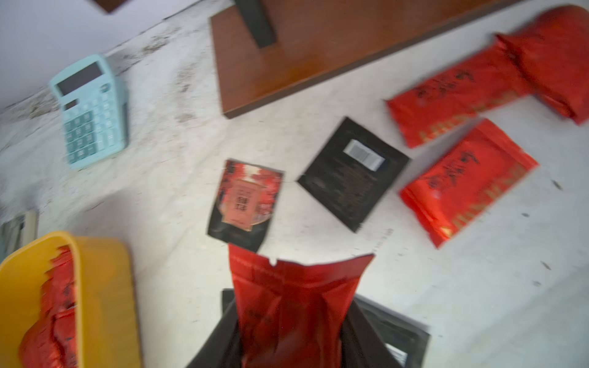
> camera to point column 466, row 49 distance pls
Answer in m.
0.209 meters
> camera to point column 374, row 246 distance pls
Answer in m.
0.199 meters
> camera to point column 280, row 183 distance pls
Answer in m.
0.235 meters
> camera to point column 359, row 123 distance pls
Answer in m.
0.225 meters
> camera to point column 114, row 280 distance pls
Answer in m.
0.237 meters
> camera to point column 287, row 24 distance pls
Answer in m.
0.257 meters
